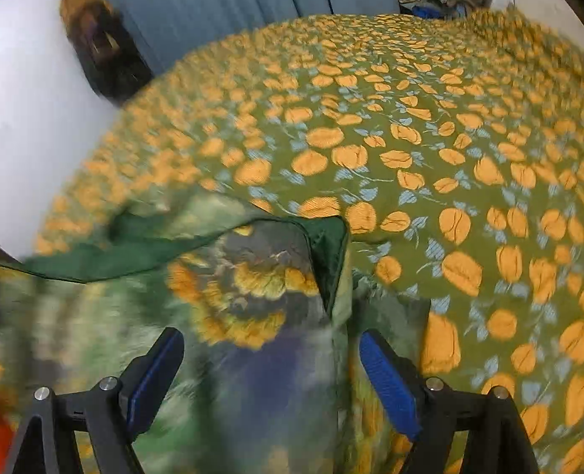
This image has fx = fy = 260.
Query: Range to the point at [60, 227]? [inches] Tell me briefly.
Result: Estimated at 16.3 inches.
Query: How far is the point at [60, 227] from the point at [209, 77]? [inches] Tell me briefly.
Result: About 23.7 inches.
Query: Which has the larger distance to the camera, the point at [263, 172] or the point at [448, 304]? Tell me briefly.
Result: The point at [263, 172] is the more distant one.
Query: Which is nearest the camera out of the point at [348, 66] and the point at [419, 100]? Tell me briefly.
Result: The point at [419, 100].
